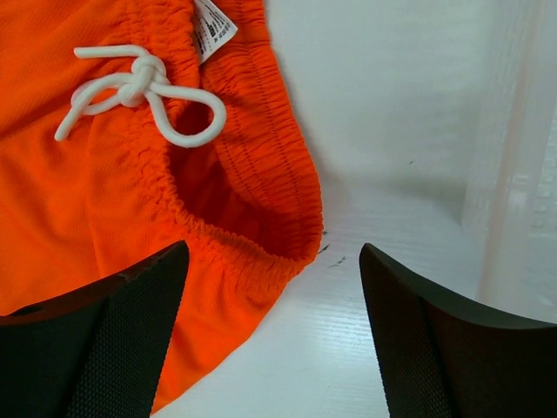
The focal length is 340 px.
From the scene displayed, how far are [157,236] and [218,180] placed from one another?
0.051 metres

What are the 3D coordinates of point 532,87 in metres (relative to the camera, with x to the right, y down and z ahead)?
(0.149, -0.072, 0.205)

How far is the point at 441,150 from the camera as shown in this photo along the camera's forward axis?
0.214 m

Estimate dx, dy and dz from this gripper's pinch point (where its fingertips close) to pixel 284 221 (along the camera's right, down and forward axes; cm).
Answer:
(0.5, -1.0, 6.7)

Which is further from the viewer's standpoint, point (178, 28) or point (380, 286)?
point (178, 28)

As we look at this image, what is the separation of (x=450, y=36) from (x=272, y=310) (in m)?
0.207

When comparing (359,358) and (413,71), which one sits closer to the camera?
(413,71)

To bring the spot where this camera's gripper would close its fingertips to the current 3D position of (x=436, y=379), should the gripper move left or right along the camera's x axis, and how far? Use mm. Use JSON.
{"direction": "right", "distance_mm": 38}

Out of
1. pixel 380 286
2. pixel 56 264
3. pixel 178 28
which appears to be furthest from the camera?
pixel 56 264

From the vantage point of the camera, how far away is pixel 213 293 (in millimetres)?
201

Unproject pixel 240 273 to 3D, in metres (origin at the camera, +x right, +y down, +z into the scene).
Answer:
(-0.025, 0.037, 0.191)

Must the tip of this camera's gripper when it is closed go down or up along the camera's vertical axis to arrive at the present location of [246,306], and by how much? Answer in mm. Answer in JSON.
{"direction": "down", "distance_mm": 40}

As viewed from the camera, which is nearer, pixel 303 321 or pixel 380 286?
pixel 380 286

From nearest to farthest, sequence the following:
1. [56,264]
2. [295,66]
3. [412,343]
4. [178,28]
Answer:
[412,343] < [178,28] < [295,66] < [56,264]

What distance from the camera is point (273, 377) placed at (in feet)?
0.798

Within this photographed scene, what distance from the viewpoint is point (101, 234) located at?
21.2cm

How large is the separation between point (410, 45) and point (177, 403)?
29.1 centimetres

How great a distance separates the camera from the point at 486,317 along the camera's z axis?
72mm

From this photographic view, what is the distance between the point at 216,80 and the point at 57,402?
17.8cm

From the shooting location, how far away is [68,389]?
0.070m

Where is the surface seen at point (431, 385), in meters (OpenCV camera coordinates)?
(0.033, 0.040, 0.076)

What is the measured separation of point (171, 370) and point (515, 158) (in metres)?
0.260

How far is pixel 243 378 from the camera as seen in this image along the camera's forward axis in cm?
24.4

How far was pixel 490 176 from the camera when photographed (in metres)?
0.214

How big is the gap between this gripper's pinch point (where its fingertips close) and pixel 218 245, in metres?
0.047

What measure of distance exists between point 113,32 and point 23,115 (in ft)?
0.258

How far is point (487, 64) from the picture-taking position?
8.03 inches
